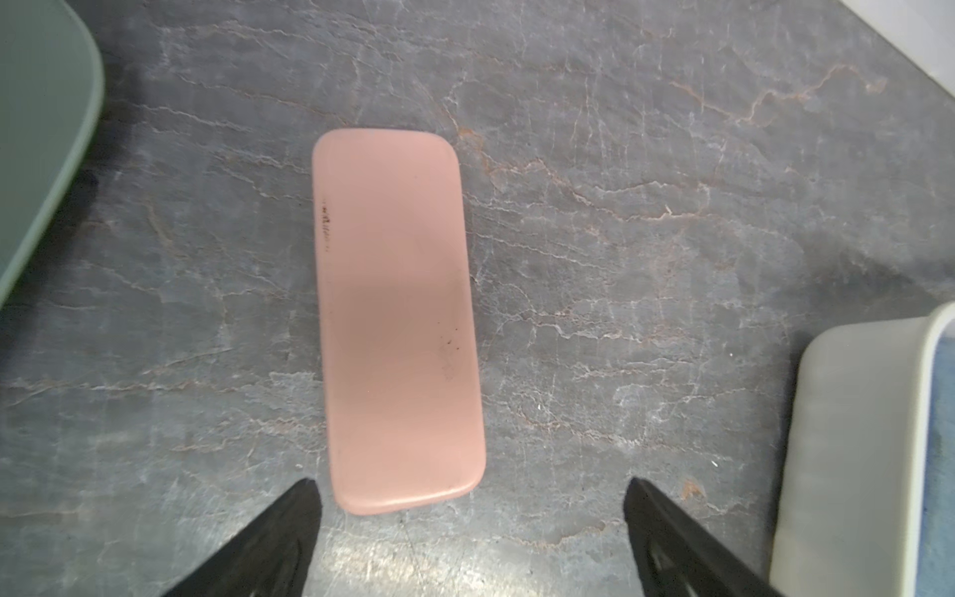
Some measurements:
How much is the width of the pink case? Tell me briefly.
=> For the pink case, the width is 67 millimeters.
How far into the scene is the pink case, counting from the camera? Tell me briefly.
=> In camera coordinates, the pink case has a depth of 151 millimeters.
